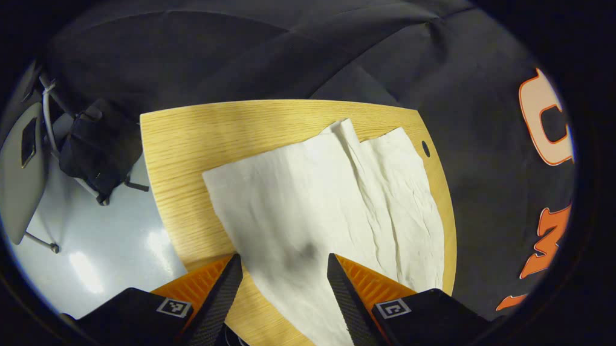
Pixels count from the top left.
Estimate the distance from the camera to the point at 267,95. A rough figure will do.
About 0.62 metres from the camera.
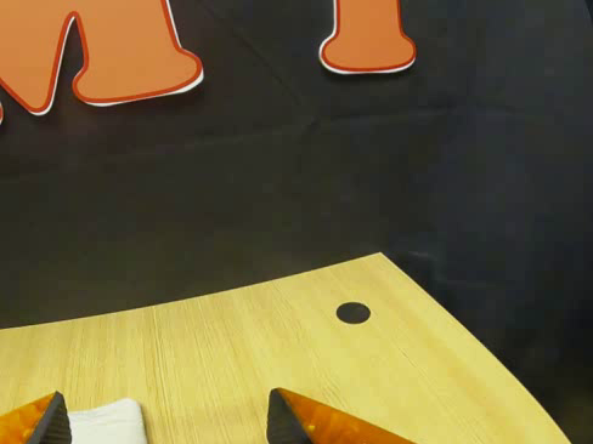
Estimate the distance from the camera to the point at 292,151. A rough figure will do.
About 0.54 metres from the camera.
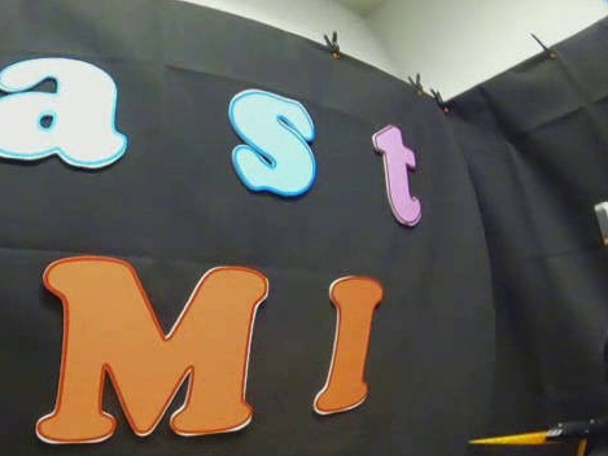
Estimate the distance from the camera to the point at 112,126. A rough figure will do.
About 0.60 metres from the camera.
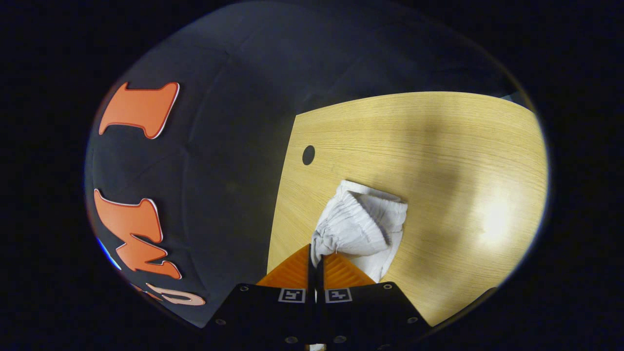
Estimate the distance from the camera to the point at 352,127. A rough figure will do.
About 0.29 metres from the camera.
